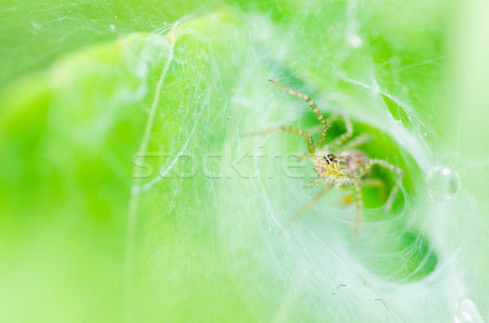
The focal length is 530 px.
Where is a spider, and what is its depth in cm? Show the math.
Location: (337, 163)
Edges: (269, 80), (386, 208)
Apparent size = √((386 − 269)² + (208 − 80)²) = 173 px
Actual size ≈ 2.5 cm
Distance = focal length × actual size ÷ apparent size = 530 × 2.5 ÷ 173 = 7.7 cm
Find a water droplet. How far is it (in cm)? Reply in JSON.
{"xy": [442, 184], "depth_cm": 5.8}
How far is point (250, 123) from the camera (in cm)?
6.3
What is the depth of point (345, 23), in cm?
5.8
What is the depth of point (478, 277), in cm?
5.9
